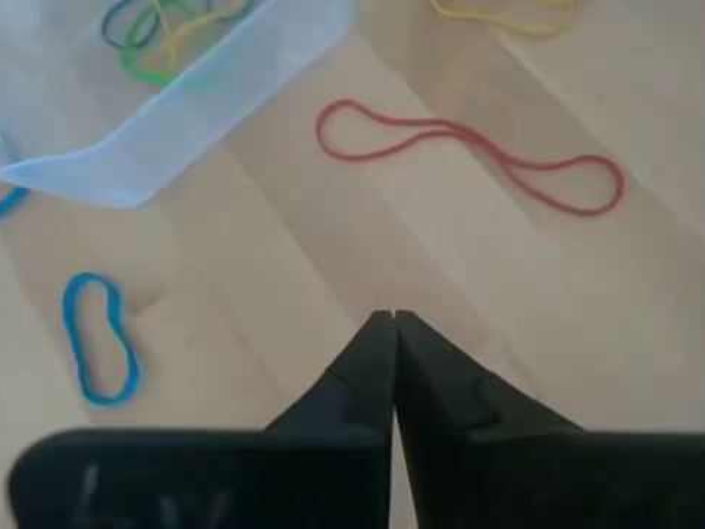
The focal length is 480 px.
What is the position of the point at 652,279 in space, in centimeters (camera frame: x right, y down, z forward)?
(12.7, 0.7, 20.3)

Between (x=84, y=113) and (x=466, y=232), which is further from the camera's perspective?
(x=84, y=113)

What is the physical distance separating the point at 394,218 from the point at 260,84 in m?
0.099

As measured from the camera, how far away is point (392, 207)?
232mm

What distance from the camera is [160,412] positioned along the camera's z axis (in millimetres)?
235

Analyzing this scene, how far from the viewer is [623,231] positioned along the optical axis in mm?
209

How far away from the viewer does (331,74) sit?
0.253 meters

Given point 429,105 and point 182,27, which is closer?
point 429,105

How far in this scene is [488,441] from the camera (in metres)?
0.056

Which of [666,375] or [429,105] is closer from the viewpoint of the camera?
[666,375]

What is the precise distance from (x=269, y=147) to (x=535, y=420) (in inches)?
8.57

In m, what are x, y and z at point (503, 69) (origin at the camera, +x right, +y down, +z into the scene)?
(0.074, -0.096, 0.234)

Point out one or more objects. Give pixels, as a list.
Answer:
- red band (479,143)

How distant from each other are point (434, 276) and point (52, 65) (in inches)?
10.59

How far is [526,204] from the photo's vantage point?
21.9 centimetres

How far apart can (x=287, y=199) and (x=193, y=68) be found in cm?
7.4

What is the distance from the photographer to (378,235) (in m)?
0.230

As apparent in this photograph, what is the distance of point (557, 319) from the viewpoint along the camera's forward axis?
0.679 feet
